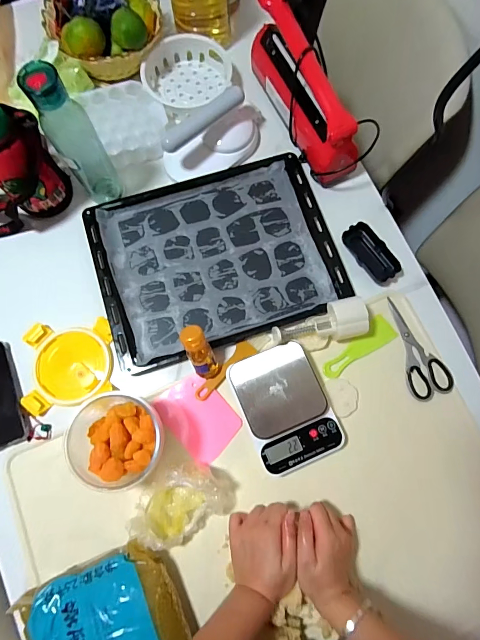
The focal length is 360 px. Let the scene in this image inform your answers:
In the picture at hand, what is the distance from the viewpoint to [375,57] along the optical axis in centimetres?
75.8

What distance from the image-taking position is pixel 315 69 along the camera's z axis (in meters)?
0.570

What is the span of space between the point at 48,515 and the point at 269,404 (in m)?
0.369

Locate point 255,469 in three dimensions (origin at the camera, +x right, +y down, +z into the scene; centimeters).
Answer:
(2.4, 22.9, 54.1)

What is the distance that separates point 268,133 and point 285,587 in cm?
73.6

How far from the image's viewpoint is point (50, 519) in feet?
1.764

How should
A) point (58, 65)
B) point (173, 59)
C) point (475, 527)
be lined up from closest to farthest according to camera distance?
point (475, 527) → point (58, 65) → point (173, 59)

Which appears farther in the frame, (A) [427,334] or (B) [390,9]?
(B) [390,9]

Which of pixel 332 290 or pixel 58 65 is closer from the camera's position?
pixel 332 290

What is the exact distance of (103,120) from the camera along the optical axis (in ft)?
2.177

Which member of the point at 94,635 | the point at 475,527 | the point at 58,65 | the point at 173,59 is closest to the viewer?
the point at 94,635

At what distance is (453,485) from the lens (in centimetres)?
53.9

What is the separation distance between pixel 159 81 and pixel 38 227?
1.209ft

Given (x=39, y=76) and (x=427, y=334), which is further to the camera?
(x=427, y=334)

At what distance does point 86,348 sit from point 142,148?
374 millimetres

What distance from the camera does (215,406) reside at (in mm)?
568

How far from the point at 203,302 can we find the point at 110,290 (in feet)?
0.502

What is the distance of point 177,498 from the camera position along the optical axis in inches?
20.34

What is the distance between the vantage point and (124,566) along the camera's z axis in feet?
1.544

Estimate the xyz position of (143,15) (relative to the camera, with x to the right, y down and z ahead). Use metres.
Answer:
(-0.171, -0.541, 0.675)

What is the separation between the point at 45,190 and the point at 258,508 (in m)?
0.599

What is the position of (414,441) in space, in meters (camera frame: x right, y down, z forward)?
(0.276, 0.192, 0.555)

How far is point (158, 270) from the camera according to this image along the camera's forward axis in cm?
63.1
